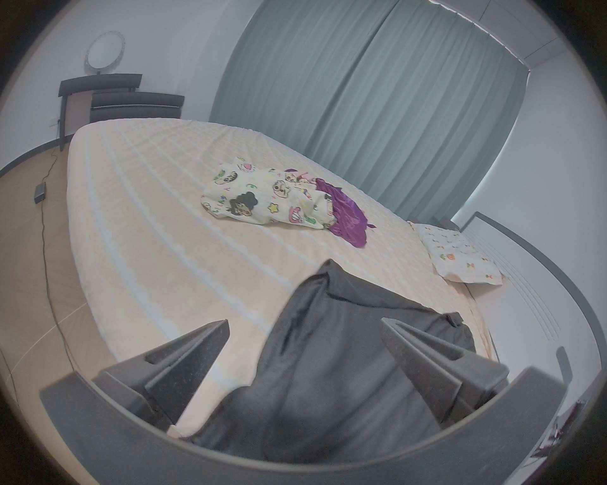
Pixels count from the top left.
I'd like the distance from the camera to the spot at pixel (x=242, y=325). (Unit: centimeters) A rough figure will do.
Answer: Close to 17 cm.
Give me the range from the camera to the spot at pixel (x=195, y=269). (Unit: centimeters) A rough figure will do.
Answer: Depth: 19 cm.
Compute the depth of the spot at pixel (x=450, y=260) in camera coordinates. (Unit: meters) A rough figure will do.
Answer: About 0.62 m.
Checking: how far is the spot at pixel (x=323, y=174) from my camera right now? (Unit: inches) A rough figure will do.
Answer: Maybe 40 in.
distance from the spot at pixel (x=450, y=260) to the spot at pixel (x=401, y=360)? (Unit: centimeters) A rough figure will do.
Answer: Approximately 86 cm.
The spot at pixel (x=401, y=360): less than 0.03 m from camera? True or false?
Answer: False
